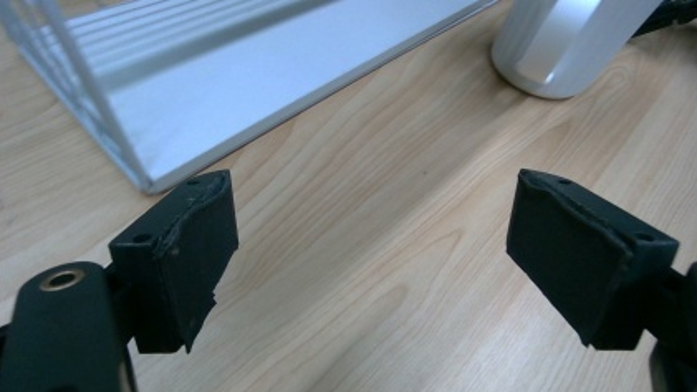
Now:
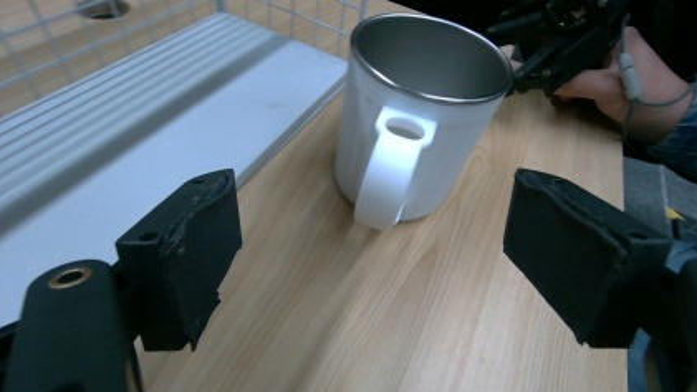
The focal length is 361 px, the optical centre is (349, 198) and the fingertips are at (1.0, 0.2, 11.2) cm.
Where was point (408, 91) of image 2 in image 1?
out of view
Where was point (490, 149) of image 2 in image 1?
[633, 70]
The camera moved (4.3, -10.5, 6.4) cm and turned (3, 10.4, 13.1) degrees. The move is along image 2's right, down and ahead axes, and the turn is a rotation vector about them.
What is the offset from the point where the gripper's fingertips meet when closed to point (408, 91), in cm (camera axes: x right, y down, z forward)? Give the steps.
Same point in image 1: out of view, so can't triangulate
Depth by eye ~ 16.9 cm
Right of the camera = (x - centre x) * depth / focal length = (408 - 349) * 16.9 / 361 = 2.8 cm
Down from the camera = (y - centre y) * depth / focal length = (91 - 198) * 16.9 / 361 = -5.0 cm
Offset = (right, down, depth) - fingertips = (2.8, -5.0, 16.9) - (1.0, 0.2, 11.2) = (1.8, -5.2, 5.7) cm
Is that point where the fingertips would close? no
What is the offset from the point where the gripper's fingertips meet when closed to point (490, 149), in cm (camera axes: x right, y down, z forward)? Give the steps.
Same point in image 1: (633, 70)
Lens distortion: small
With the camera's turn undone = (633, 70) rotated by (-3, -10.4, -13.1) degrees = (507, 57)
Shift in y = 57 - 149 = -92 px
Pixels from centre = 57 - 198 = -141 px
Depth = (focal length * move down - pixels from centre * move ahead) / shift = (361 * (-10.5) - (-141) * 6.4) / (-92) = (-3790.5 - (-902.4)) / (-92) = -2888.1 / (-92) = 31.4 cm
Right of the camera = (x - centre x) * depth / focal length = (490 - 349) * 31.4 / 361 = 12.3 cm
Down from the camera = (y - centre y) * depth / focal length = (149 - 198) * 31.4 / 361 = -4.3 cm
Offset = (right, down, depth) - fingertips = (12.3, -4.3, 31.4) - (1.0, 0.2, 11.2) = (11.3, -4.5, 20.2) cm
Is that point where the fingertips would close? no
